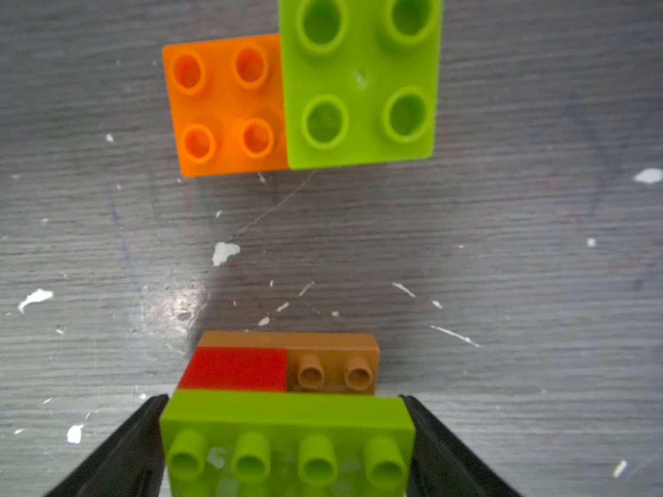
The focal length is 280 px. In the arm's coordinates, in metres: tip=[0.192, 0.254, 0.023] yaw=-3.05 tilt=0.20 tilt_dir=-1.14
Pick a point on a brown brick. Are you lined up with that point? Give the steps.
Brown brick: pixel (334, 365)
Spot straight below the gripper: (292, 408)
Offset right in the image ~ 0.013 m
Offset up in the image ~ 0.015 m
Image right, in the arm's axes = (cos(yaw), sin(yaw)) = (cos(-3.05), sin(-3.05)) = (-0.996, -0.091)
Image up, in the arm's axes = (-sin(yaw), cos(yaw)) = (0.091, -0.996)
Move = offset right * image right + offset up * image up = 0.013 * (-0.996, -0.091) + 0.015 * (0.091, -0.996) = (-0.012, -0.016) m
Goal = tip + move = (0.192, 0.254) + (-0.012, -0.016) = (0.180, 0.238) m
Length of the move = sqrt((-0.012)**2 + (-0.016)**2) = 0.02000 m
Lined up (within 0.02 m)? 0.02000 >= 0.02, so no
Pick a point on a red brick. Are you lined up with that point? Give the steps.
Red brick: pixel (235, 369)
Spot straight below the gripper: (292, 408)
Offset right in the image ~ -0.017 m
Offset up in the image ~ 0.019 m
Image right, in the arm's axes = (cos(yaw), sin(yaw)) = (cos(-3.05), sin(-3.05)) = (-0.996, -0.091)
Image up, in the arm's axes = (-sin(yaw), cos(yaw)) = (0.091, -0.996)
Move = offset right * image right + offset up * image up = -0.017 * (-0.996, -0.091) + 0.019 * (0.091, -0.996) = (0.019, -0.017) m
Goal = tip + move = (0.192, 0.254) + (0.019, -0.017) = (0.211, 0.237) m
Length of the move = sqrt(0.019**2 + (-0.017)**2) = 0.025 m
Lined up (within 0.02 m)? 0.025 >= 0.02, so no
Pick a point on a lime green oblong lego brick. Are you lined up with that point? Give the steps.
Lime green oblong lego brick: pixel (287, 448)
Spot straight below the gripper: (292, 408)
Offset right in the image ~ 0.000 m
Offset up in the image ~ 0.011 m (as if seen from straight overhead; perspective puts the point's pixel below the landing spot)
Image right, in the arm's axes = (cos(yaw), sin(yaw)) = (cos(-3.05), sin(-3.05)) = (-0.996, -0.091)
Image up, in the arm's axes = (-sin(yaw), cos(yaw)) = (0.091, -0.996)
Move = offset right * image right + offset up * image up = 0.000 * (-0.996, -0.091) + 0.011 * (0.091, -0.996) = (0.001, -0.011) m
Goal = tip + move = (0.192, 0.254) + (0.001, -0.011) = (0.193, 0.243) m
Length of the move = sqrt(0.001**2 + (-0.011)**2) = 0.011 m
Lined up (within 0.02 m)? 0.011 < 0.02, so yes
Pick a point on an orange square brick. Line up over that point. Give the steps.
Orange square brick: pixel (224, 106)
Spot straight below the gripper: (292, 408)
Offset right in the image ~ -0.018 m
Offset up in the image ~ 0.089 m
Image right, in the arm's axes = (cos(yaw), sin(yaw)) = (cos(-3.05), sin(-3.05)) = (-0.996, -0.091)
Image up, in the arm's axes = (-sin(yaw), cos(yaw)) = (0.091, -0.996)
Move = offset right * image right + offset up * image up = -0.018 * (-0.996, -0.091) + 0.089 * (0.091, -0.996) = (0.026, -0.087) m
Goal = tip + move = (0.192, 0.254) + (0.026, -0.087) = (0.218, 0.167) m
Length of the move = sqrt(0.026**2 + (-0.087)**2) = 0.091 m
Already lined up (within 0.02 m)? 0.091 >= 0.02, so no
